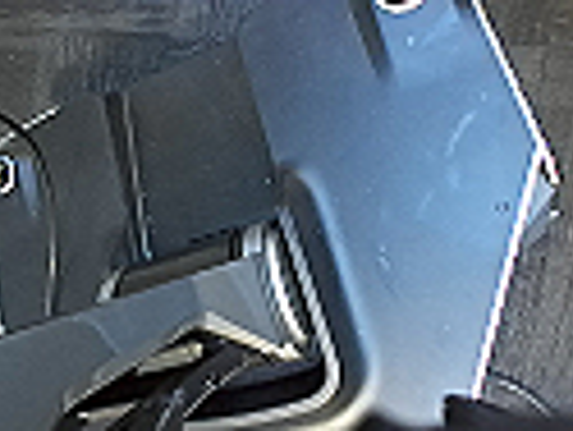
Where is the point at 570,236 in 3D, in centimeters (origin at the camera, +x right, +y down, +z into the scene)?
(39.9, 2.9, 60.5)

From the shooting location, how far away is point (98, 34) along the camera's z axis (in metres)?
0.76

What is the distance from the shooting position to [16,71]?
2.609 feet

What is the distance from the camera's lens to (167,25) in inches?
28.73

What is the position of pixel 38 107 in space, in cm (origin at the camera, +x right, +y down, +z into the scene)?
(-51.9, -22.7, 79.2)

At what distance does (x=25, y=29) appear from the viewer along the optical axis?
2.587 ft

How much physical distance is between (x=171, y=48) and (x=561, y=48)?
0.64 m

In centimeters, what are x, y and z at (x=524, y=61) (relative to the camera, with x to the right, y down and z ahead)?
(35.7, -23.1, 64.2)

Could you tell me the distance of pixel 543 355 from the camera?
1.997ft

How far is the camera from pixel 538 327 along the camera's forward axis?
0.61 meters

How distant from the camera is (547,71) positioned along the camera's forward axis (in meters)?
0.64

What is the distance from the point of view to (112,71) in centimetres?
76.2

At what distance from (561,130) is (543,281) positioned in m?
0.22

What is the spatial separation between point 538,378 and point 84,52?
0.96 m

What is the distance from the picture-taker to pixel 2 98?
80.4cm
